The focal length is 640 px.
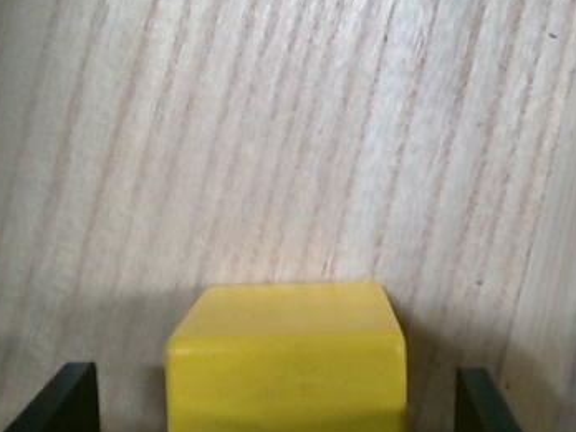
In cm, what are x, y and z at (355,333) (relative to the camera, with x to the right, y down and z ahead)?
(1.5, 2.5, 14.1)

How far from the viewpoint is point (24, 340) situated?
0.635 ft

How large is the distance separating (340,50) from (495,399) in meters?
0.099

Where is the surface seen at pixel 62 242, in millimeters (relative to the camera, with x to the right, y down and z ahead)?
(-65, 7, 189)

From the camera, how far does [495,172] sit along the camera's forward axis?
178 mm

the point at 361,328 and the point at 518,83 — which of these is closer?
the point at 361,328

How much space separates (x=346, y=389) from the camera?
14.1 centimetres

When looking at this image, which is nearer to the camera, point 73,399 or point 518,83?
point 73,399

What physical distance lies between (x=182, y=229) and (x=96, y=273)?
0.092 feet

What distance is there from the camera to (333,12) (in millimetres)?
175

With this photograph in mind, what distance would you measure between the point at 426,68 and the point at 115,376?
126 millimetres

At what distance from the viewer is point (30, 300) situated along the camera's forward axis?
0.192 meters

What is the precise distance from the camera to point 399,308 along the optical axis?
0.186 metres

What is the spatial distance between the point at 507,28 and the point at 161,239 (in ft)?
0.376

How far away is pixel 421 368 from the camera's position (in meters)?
0.188

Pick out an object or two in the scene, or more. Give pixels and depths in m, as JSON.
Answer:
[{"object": "block", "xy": [287, 416], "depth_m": 0.142}]

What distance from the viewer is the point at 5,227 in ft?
0.622
